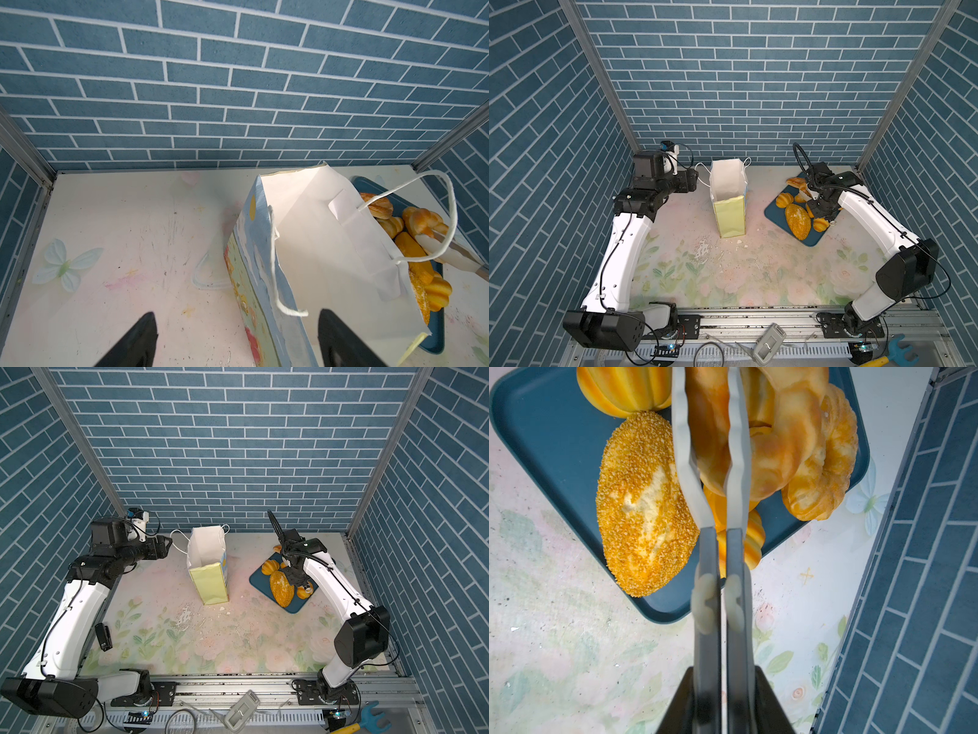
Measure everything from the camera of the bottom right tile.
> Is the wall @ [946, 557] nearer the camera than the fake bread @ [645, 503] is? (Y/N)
N
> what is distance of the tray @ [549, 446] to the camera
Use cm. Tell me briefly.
The camera is separated from the tray @ [549, 446] by 19.6 cm.
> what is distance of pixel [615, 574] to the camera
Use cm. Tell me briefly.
The camera sees pixel [615, 574] at a depth of 21.0 cm.
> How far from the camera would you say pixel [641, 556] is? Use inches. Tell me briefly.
Relative to the camera, pixel [641, 556] sits at a depth of 7.4 in.
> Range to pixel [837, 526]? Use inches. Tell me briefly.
The estimated depth of pixel [837, 526] from the camera is 13.5 in.
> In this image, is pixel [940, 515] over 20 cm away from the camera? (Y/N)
Y
